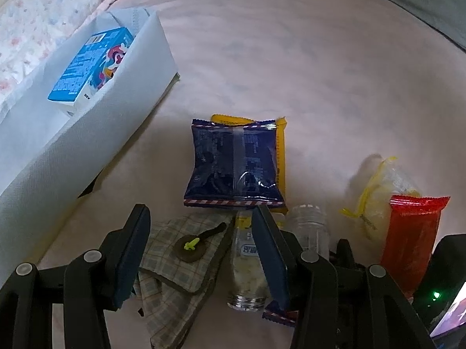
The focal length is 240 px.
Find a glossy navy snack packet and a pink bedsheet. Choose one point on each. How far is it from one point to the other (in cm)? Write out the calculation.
Glossy navy snack packet: at (235, 166), depth ≈ 19.8 cm
Pink bedsheet: at (268, 36), depth ≈ 31.9 cm
Gap in the image plane ≈ 19.5 cm
Depth gap = 31.9 - 19.8 = 12.1 cm
Distance = √(gap in the image plane² + depth gap²) = √(19.5² + 12.1²) = 22.9 cm
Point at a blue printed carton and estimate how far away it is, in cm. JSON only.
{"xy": [96, 61], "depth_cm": 21.3}
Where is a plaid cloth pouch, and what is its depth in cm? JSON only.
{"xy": [172, 288], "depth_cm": 15.6}
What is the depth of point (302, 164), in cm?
22.9
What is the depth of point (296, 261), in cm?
7.3
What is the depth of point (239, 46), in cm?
31.7
